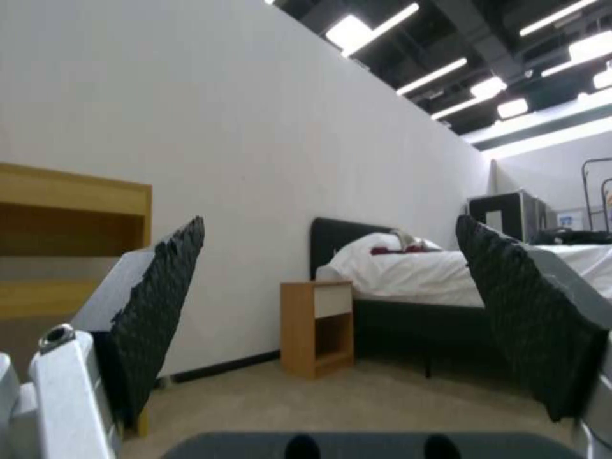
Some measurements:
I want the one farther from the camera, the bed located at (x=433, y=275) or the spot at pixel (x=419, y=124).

the spot at pixel (x=419, y=124)

